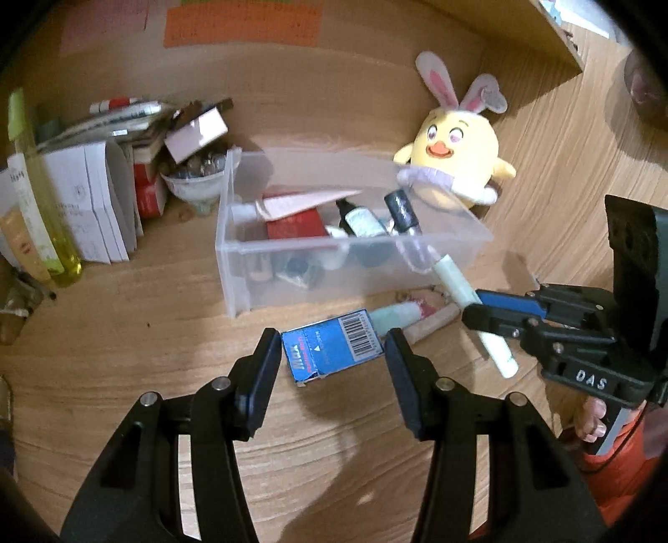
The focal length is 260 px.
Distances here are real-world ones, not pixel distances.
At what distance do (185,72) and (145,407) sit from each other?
36.3 centimetres

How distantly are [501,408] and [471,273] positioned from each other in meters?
0.27

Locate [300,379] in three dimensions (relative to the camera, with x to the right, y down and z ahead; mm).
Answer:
(-15, 51, 111)

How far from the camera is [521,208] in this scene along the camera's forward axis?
0.34m

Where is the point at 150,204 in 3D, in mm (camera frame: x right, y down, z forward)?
(-209, -75, 231)

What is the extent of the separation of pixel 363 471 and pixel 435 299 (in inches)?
7.28

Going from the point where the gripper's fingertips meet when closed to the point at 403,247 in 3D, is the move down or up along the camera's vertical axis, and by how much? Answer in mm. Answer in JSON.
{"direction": "up", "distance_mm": 52}

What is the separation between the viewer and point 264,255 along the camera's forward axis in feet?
0.52

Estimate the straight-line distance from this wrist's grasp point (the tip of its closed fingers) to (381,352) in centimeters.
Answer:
2.7

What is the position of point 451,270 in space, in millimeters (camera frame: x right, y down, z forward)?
(79, 1, 159)

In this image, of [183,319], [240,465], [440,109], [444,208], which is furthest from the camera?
[440,109]

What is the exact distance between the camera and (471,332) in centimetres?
23.2

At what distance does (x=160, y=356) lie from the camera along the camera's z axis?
0.16 metres

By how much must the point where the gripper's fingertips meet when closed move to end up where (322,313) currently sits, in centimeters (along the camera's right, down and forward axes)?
(-0.9, 0.3, 8.9)

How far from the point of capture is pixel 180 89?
0.753ft

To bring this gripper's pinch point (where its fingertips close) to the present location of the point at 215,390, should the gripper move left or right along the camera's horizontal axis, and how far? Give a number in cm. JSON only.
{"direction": "left", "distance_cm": 3.8}

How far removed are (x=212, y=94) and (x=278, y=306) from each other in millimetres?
293

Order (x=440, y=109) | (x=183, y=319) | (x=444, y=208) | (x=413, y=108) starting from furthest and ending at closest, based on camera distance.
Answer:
(x=413, y=108) → (x=440, y=109) → (x=444, y=208) → (x=183, y=319)

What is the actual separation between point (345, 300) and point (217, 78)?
0.33 m

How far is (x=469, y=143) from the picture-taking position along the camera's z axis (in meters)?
0.31

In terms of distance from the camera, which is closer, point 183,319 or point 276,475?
point 276,475

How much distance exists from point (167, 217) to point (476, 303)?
0.33 m

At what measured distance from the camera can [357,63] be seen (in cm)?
29.1

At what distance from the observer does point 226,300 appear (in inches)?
7.05

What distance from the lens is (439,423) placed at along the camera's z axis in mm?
63

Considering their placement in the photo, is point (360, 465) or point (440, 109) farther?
point (440, 109)

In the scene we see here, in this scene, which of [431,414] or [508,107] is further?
[508,107]
